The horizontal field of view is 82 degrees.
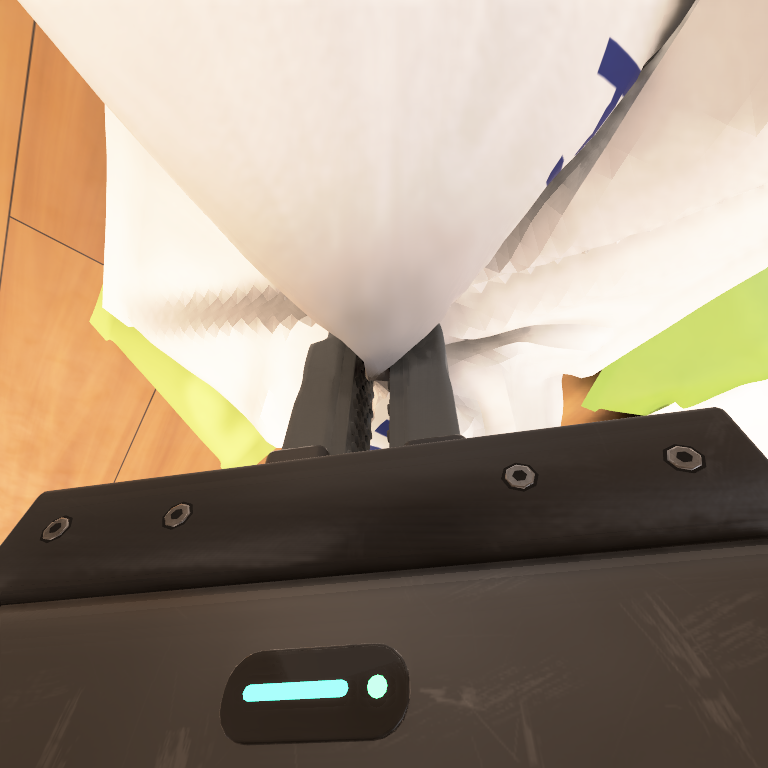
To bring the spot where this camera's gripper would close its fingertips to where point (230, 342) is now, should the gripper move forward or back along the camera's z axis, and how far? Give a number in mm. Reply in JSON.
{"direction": "forward", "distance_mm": 43}

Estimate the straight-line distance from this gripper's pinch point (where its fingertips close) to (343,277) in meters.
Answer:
0.074

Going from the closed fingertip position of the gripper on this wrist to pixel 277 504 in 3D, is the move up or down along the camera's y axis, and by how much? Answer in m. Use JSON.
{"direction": "down", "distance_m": 0.042}

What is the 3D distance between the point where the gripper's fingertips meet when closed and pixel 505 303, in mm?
44

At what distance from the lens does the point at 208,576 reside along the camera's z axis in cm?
5.7

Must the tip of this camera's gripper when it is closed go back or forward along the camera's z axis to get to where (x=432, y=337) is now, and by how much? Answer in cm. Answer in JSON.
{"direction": "back", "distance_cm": 3.8}

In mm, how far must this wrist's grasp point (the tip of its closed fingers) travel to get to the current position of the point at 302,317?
37

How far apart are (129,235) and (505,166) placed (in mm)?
191

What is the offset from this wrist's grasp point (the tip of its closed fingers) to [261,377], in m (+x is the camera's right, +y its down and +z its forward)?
(-0.055, 0.022, 0.047)

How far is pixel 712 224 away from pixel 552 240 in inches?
1.89

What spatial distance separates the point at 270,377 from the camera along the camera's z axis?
0.630 ft

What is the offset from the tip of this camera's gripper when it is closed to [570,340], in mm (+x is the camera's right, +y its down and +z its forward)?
(84, 5, 45)

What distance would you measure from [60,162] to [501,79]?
13.99 inches

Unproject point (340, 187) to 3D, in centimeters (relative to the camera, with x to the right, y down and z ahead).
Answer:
(-0.7, -2.9, 6.5)

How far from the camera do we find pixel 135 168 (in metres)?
0.181

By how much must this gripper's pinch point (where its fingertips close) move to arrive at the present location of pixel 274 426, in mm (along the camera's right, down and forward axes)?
(-54, 46, 68)

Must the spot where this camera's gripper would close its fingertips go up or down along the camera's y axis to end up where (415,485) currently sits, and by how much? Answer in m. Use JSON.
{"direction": "down", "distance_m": 0.039}

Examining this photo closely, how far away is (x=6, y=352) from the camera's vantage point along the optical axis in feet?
1.333

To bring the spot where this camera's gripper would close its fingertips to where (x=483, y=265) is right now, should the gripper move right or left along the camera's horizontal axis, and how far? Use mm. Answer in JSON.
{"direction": "right", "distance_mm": 23}

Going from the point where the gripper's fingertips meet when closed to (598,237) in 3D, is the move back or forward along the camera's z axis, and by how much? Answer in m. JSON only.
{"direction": "back", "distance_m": 0.032}
